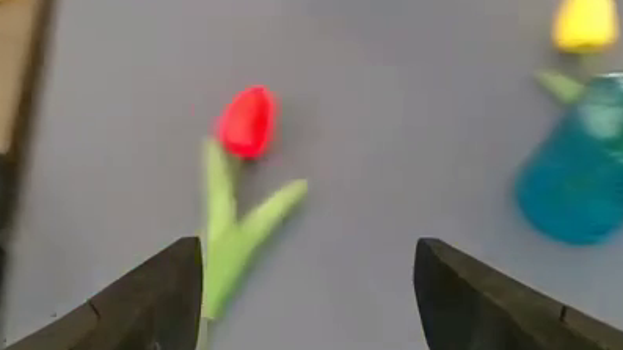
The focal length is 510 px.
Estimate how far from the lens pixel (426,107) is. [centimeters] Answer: 36.0
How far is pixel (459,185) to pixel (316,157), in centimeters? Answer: 9.1
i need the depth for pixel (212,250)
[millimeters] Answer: 282
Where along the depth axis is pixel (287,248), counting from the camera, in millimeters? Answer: 299
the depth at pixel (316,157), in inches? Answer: 13.2
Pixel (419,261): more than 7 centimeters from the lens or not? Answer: yes
